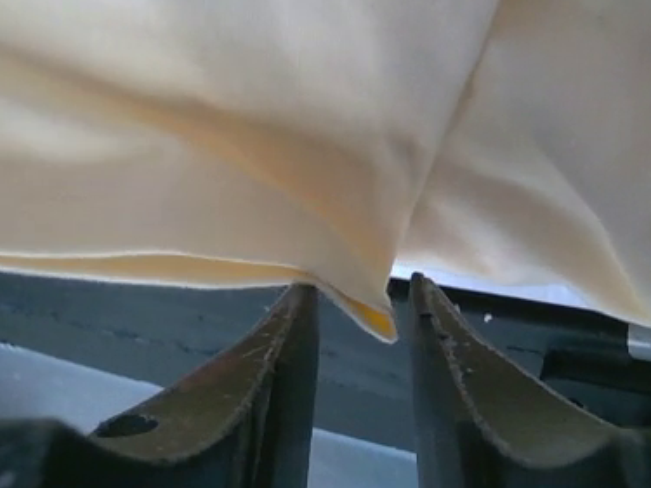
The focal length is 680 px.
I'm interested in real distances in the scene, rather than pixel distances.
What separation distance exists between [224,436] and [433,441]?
0.04 meters

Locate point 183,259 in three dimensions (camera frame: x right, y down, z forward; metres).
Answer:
(-0.032, 0.003, 0.159)

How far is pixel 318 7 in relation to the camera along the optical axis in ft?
0.39

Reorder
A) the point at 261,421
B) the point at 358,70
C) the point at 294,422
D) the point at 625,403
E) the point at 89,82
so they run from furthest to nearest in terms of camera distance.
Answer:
the point at 625,403 → the point at 89,82 → the point at 358,70 → the point at 294,422 → the point at 261,421

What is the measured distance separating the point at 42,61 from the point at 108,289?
14.8cm

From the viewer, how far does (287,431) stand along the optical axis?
3.72 inches

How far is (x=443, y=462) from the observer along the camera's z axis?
87 mm

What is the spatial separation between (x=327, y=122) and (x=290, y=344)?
0.181ft

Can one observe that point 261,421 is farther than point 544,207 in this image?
No

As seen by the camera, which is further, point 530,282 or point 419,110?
point 530,282

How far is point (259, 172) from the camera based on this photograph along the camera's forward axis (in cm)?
15.6

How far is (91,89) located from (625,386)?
0.16 metres

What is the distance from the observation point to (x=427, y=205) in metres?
0.15

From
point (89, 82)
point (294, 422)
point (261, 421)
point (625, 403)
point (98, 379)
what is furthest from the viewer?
point (98, 379)

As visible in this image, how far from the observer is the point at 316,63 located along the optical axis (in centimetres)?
13.0

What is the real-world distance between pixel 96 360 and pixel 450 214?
0.28 m

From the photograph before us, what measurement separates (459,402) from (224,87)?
0.292ft

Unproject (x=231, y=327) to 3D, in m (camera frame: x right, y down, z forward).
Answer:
(-0.036, 0.032, 0.271)

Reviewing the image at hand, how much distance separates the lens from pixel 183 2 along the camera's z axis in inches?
5.12

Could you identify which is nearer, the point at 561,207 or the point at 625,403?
the point at 561,207

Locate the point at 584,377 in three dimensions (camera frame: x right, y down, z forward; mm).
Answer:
(75, 39, 194)

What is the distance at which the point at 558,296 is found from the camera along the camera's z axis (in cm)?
17.3

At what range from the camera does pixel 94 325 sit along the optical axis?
33.2 cm
